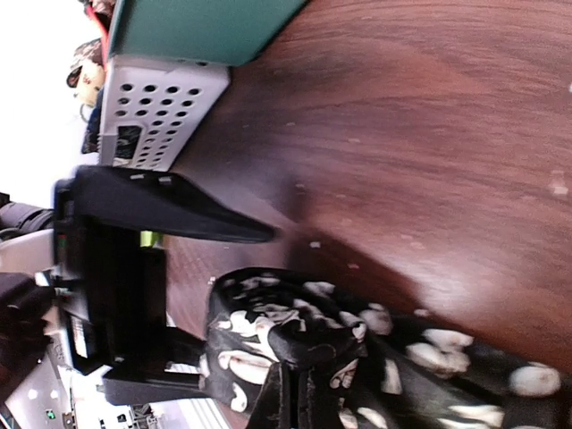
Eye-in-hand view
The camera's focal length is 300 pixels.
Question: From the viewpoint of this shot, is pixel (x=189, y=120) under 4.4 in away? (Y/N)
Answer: N

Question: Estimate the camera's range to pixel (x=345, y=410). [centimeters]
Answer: 9.9 cm

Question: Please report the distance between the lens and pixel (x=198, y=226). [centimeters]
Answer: 10.9 cm

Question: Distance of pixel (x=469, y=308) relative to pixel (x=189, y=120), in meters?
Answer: 0.225 m

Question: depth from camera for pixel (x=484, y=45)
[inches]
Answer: 2.6 in

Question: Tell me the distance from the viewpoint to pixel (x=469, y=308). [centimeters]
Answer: 7.2 cm

